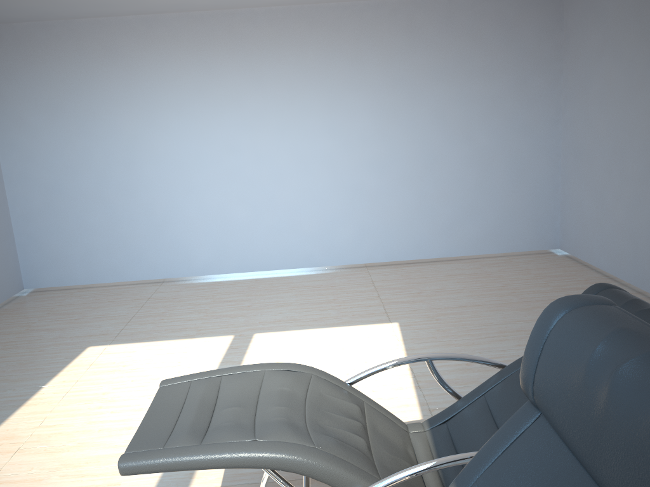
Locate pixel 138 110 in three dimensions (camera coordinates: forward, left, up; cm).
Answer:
(616, 205, 146)

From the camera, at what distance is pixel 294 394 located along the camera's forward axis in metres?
2.22

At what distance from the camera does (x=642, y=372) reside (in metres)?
1.03

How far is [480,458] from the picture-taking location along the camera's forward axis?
56.5 inches

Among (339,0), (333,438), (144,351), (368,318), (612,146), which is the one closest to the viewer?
(333,438)

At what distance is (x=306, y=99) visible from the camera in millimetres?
6211

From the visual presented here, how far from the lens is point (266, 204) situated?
21.1 ft

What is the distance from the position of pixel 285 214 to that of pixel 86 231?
2.28m

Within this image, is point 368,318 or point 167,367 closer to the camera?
point 167,367

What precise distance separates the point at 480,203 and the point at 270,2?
3201 mm

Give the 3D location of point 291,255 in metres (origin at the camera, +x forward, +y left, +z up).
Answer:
(6.58, 0.40, -0.14)

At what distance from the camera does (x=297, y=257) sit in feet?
21.6

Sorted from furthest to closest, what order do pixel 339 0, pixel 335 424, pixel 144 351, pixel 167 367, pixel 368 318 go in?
pixel 339 0 → pixel 368 318 → pixel 144 351 → pixel 167 367 → pixel 335 424

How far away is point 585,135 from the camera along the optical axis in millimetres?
5864

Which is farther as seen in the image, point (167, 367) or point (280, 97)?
point (280, 97)

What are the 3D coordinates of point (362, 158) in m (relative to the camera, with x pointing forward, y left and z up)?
(6.37, -0.43, 0.96)

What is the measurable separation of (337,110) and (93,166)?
9.14 ft

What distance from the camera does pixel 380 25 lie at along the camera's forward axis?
6.08 m

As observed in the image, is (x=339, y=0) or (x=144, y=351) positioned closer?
(x=144, y=351)

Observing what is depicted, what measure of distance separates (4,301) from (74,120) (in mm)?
2105

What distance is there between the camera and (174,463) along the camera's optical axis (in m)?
1.78

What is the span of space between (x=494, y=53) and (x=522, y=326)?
3234mm

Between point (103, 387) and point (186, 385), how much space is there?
195cm
